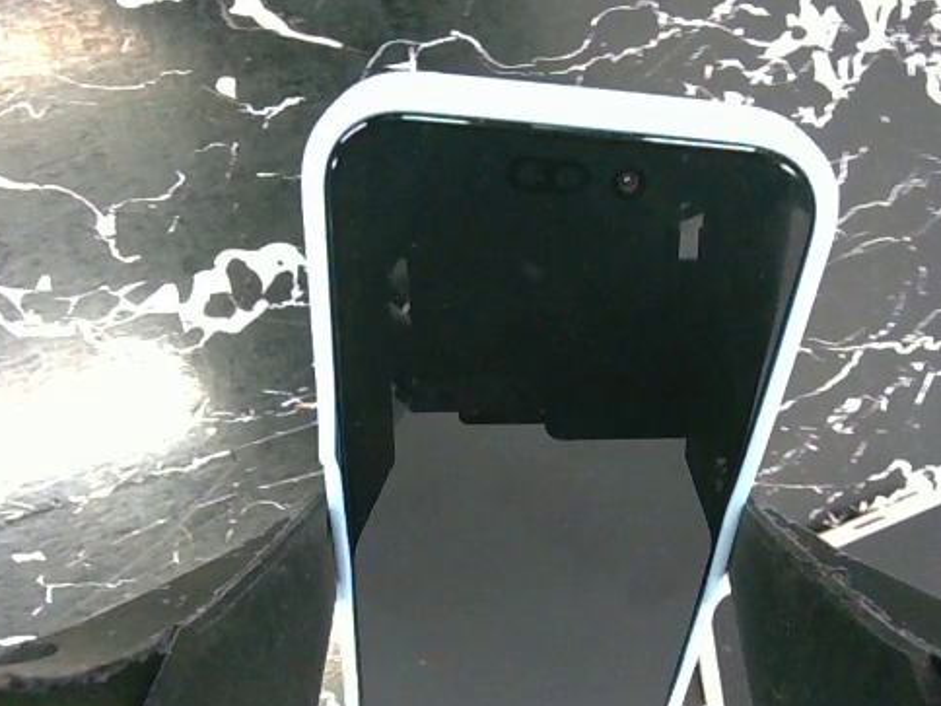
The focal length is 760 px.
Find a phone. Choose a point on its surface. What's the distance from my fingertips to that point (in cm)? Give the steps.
Where the fingertips would meet: pixel (535, 510), depth ≈ 14.9 cm
Phone: pixel (564, 277), depth ≈ 11.2 cm
Ahead = object depth − fingertip depth = 11.2 − 14.9 = -3.7 cm
Right of the fingertips ≈ 0.5 cm
Down from the fingertips ≈ -3.9 cm
Distance = √(ahead² + right² + down²) = √((-3.7)² + 0.5² + (-3.9)²) = 5.4 cm
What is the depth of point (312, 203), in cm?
10.4
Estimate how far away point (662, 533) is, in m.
0.14
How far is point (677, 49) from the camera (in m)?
0.29
